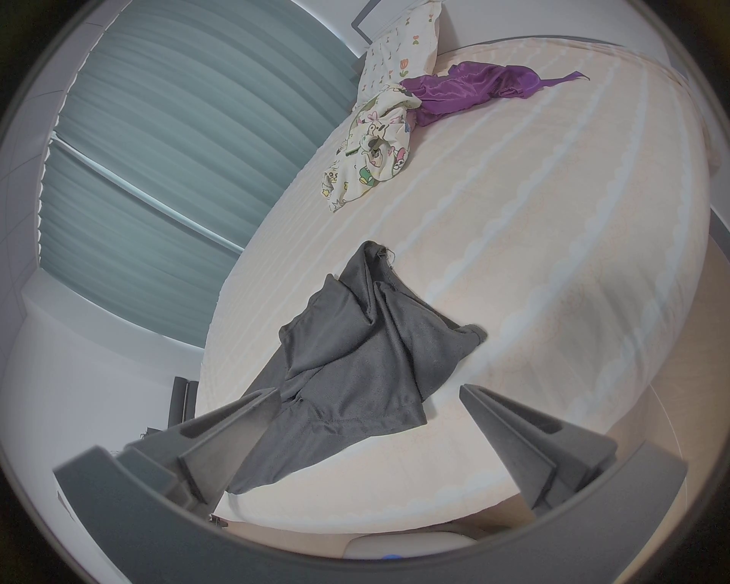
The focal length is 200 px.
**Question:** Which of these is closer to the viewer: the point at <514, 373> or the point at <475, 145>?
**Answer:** I'd say the point at <514, 373>.

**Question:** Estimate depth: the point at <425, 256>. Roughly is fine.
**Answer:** Close to 21cm.

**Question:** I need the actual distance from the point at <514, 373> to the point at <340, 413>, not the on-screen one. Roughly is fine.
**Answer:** 16cm or so.

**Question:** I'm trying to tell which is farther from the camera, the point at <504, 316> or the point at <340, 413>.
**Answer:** The farther one is the point at <340, 413>.

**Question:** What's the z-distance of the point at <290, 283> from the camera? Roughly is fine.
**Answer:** Depth: 42cm.

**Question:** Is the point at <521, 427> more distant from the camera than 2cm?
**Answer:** Yep

